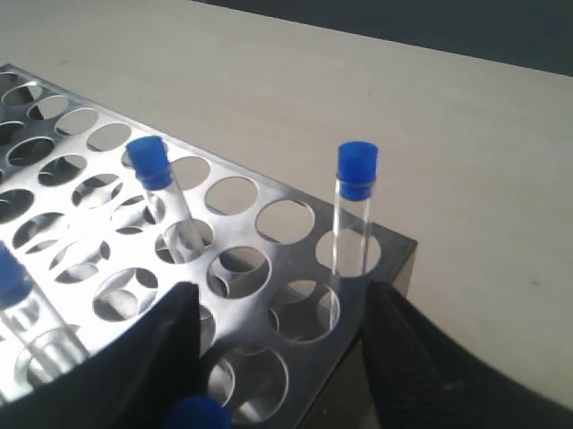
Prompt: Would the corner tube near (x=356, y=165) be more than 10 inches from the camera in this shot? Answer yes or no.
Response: no

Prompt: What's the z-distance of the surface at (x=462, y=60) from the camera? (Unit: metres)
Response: Estimated at 0.407 metres.

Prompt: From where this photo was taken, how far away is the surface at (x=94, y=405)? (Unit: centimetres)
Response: It's roughly 6.4 centimetres from the lens.

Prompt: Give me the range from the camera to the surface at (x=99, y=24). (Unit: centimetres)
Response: That's 54.7 centimetres.

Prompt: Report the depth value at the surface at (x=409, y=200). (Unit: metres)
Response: I'd say 0.283 metres.

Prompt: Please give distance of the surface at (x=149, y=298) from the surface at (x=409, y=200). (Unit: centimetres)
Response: The distance is about 18.7 centimetres.

